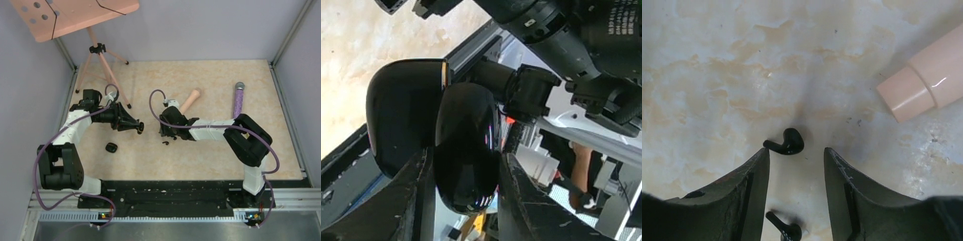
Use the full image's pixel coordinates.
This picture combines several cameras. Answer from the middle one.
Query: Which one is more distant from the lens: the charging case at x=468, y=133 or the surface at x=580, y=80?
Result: The surface at x=580, y=80 lies farther out.
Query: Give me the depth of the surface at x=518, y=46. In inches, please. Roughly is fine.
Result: Around 35 inches.
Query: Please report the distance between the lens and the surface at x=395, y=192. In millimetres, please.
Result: Roughly 103 millimetres.
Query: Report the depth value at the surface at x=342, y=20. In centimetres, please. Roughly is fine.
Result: Around 32 centimetres.
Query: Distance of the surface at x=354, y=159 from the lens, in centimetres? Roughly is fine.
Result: Estimated at 43 centimetres.
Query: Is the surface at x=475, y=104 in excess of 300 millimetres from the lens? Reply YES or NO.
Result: NO.
